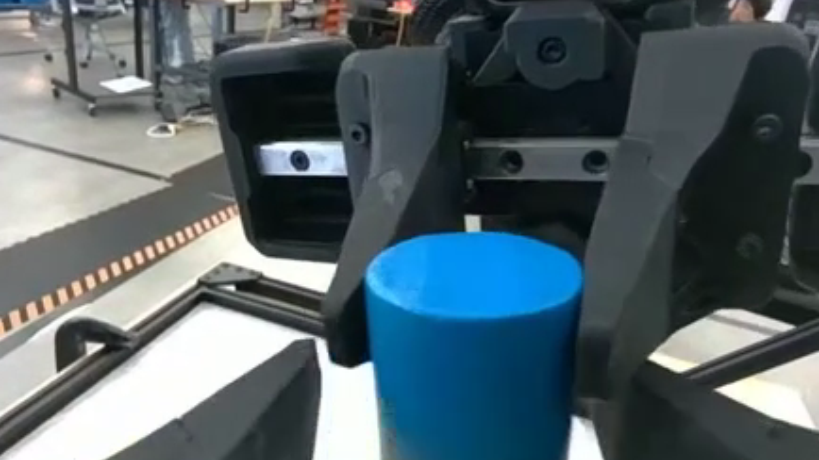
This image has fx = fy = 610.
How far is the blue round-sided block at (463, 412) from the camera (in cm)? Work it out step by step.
Physical size: about 2.7 cm
Edge pixels: (380, 412), (568, 412)
Apparent size = 568 - 380 = 188 px
Depth = focal length * physical size / apparent size = 610 * 2.7 / 188 = 8.8 cm
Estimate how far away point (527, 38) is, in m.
0.145
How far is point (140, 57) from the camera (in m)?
4.292
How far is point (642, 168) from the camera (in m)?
0.100
